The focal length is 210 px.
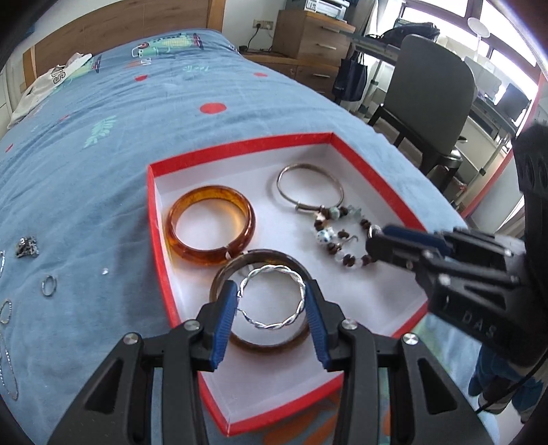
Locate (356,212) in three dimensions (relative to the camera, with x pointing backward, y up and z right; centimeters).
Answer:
(-19.6, 1.8, 8.4)

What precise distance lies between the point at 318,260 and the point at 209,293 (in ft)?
0.29

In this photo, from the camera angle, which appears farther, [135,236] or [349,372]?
[135,236]

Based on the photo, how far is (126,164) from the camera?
19.2 centimetres

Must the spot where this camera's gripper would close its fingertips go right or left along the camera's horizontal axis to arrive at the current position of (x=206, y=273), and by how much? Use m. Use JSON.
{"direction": "left", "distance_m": 0.047}

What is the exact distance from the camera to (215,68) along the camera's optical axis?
478 millimetres

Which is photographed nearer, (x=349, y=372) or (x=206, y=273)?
(x=349, y=372)

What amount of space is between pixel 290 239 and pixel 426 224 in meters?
0.18

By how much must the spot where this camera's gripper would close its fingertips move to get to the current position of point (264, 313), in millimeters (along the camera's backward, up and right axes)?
(-7, -23, -4)

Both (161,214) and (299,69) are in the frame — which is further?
(299,69)

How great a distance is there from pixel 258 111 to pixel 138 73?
0.55 meters

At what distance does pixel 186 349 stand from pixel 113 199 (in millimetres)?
176

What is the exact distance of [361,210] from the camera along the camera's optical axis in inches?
7.90

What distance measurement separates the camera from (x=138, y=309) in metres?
0.12

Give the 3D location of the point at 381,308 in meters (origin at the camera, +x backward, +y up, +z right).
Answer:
(-0.148, -0.065, 0.091)

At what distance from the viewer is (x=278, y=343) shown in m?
0.12

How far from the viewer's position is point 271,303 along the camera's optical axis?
143mm

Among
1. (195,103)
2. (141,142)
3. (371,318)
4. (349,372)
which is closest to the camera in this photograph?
(349,372)

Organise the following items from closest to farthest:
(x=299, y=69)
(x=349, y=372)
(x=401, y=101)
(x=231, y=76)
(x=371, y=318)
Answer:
1. (x=349, y=372)
2. (x=371, y=318)
3. (x=231, y=76)
4. (x=401, y=101)
5. (x=299, y=69)

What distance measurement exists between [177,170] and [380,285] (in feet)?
0.68

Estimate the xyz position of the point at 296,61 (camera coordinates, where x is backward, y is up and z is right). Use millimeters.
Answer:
(-1136, 1206, 181)

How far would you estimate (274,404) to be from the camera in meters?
0.10

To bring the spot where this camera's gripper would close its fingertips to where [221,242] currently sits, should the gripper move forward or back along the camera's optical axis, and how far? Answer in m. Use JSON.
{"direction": "forward", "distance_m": 0.033}

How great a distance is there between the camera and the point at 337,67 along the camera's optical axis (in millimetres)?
1262

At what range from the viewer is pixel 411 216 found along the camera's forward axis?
0.16 m

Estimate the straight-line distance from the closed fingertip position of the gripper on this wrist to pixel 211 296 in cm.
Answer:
4.2

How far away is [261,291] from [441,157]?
961mm
